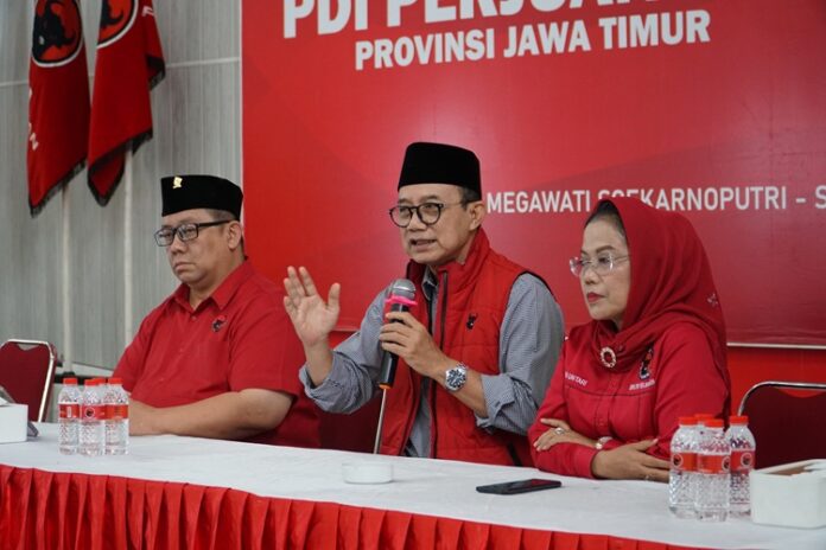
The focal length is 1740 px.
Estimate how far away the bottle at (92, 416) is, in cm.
380.0
